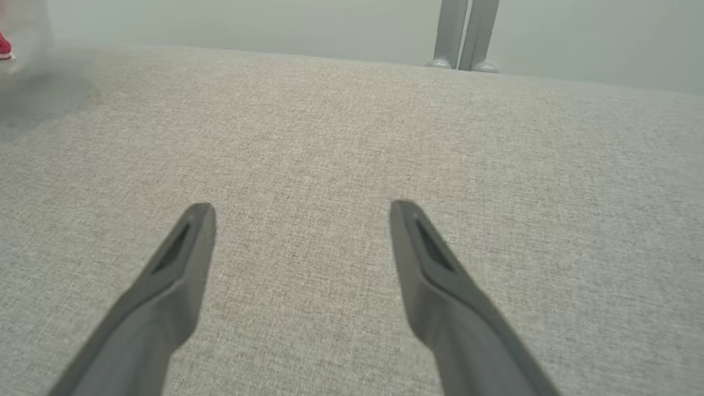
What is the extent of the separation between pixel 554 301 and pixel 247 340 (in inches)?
5.24

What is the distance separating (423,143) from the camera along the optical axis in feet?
0.94

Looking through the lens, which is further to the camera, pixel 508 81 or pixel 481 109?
pixel 508 81

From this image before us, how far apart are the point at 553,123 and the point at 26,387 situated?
33.6 cm

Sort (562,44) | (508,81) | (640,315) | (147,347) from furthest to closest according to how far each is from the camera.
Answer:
(562,44) > (508,81) > (640,315) > (147,347)

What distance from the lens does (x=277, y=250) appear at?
0.713ft

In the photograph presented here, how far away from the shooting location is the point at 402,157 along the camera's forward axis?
275mm

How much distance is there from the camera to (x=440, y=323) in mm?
82

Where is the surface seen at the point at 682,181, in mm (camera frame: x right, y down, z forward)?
(185, -9, 271)

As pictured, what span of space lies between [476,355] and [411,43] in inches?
25.68

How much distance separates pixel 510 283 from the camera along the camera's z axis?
21.0 centimetres

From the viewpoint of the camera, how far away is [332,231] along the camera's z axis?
227 mm

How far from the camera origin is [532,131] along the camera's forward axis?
1.000ft

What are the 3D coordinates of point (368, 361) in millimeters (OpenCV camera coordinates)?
(6, 65, 180)

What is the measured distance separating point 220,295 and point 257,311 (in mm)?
20

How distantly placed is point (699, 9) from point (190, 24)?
71.3 cm

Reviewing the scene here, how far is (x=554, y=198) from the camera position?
25.3 cm

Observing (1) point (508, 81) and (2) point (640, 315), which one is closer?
(2) point (640, 315)

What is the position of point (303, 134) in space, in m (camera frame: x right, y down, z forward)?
(-0.033, -0.042, 0.291)

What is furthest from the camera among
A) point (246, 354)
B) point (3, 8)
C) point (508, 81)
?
point (508, 81)

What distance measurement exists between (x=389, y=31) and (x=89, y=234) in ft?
1.81

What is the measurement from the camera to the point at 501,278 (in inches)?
8.36

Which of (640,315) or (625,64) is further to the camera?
(625,64)
